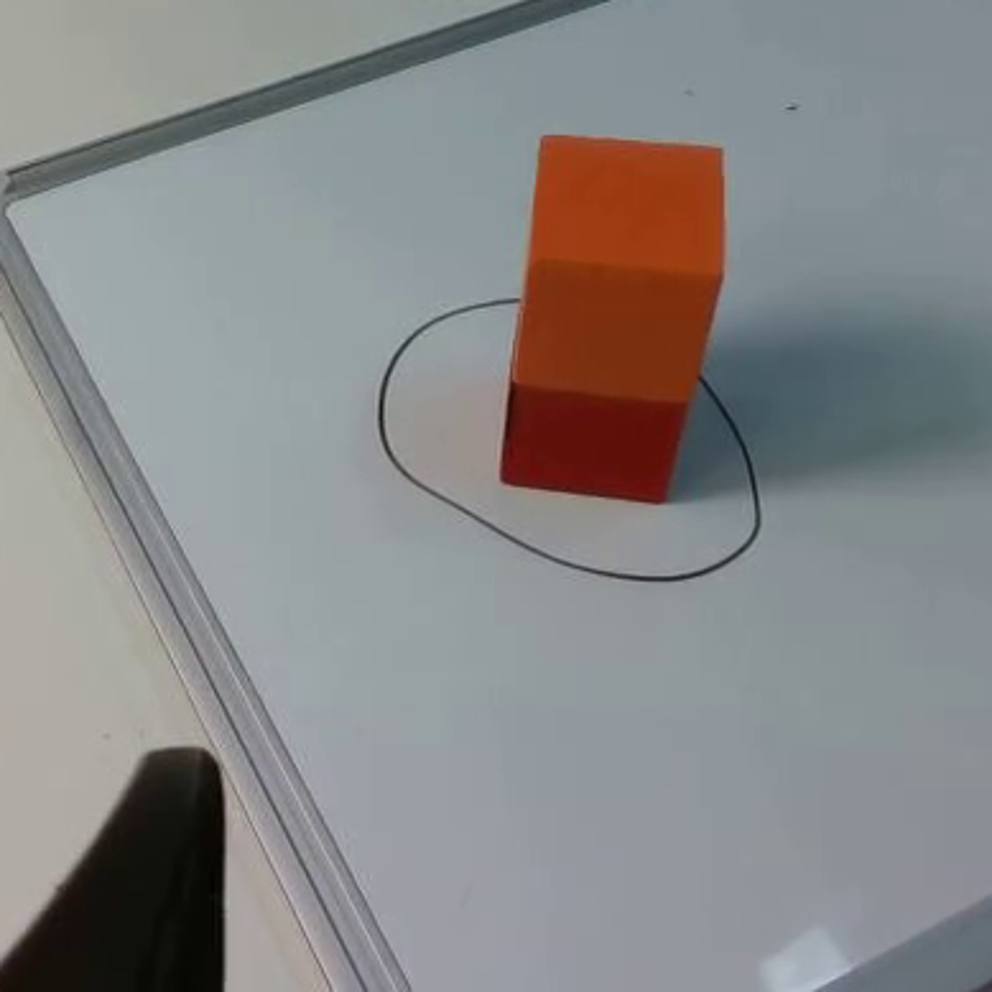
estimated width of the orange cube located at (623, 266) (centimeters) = 4.9
